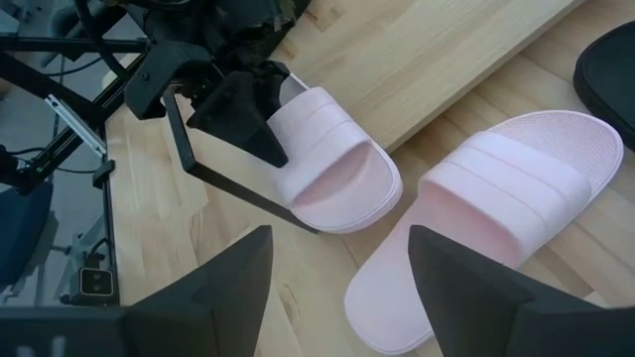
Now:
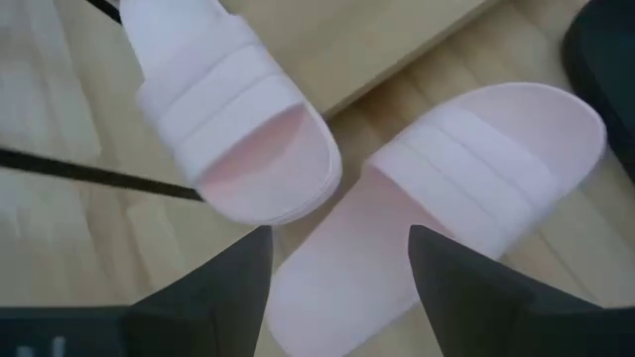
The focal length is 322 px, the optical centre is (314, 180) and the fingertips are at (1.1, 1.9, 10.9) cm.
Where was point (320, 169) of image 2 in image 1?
[385, 185]
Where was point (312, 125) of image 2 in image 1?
[376, 155]
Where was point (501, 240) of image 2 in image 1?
[541, 226]
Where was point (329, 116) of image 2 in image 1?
[390, 151]
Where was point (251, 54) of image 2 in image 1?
[331, 109]
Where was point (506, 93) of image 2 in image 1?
[532, 120]
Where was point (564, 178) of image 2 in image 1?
[593, 180]
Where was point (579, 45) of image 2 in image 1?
[585, 78]
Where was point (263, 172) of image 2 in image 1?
[343, 189]
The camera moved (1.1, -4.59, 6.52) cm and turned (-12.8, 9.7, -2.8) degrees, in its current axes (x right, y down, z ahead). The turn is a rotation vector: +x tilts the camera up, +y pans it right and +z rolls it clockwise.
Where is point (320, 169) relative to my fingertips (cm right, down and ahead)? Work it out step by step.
Match in image 1: (385, 185)
Lens distortion: small
With the camera's turn undone = (385, 185) rotated by (12.8, -9.7, 2.8) degrees = (331, 115)
Shift in y = 115 - 169 = -54 px
Pixels from centre = 115 - 180 = -65 px
Depth = (focal length × move down - pixels from centre × move ahead) / shift = (322 × (-4.59) - (-65) × 6.52) / (-54) = (-1477.98 - (-423.8)) / (-54) = -1054.18 / (-54) = 19.5 cm
Right of the camera = (x - centre x) × depth / focal length = (320 - 314) × 19.5 / 322 = 0.4 cm
Down from the camera = (y - centre y) × depth / focal length = (169 - 180) × 19.5 / 322 = -0.7 cm
Offset = (right, down, depth) - fingertips = (0.4, -0.7, 19.5) - (1.1, 1.9, 10.9) = (-0.7, -2.6, 8.6) cm
Between the fingers? no
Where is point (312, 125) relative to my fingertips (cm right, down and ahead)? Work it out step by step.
Match in image 1: (376, 155)
Lens distortion: small
With the camera's turn undone = (376, 155) rotated by (12.8, -9.7, 2.8) degrees = (325, 83)
Shift in y = 83 - 125 = -42 px
Pixels from centre = 83 - 180 = -97 px
Depth = (focal length × move down - pixels from centre × move ahead) / shift = (322 × (-4.59) - (-97) × 6.52) / (-42) = (-1477.98 - (-632.44)) / (-42) = -845.54 / (-42) = 20.1 cm
Right of the camera = (x - centre x) × depth / focal length = (312 - 314) × 20.1 / 322 = -0.1 cm
Down from the camera = (y - centre y) × depth / focal length = (125 - 180) × 20.1 / 322 = -3.4 cm
Offset = (right, down, depth) - fingertips = (-0.1, -3.4, 20.1) - (1.1, 1.9, 10.9) = (-1.2, -5.3, 9.2) cm
Between the fingers? no
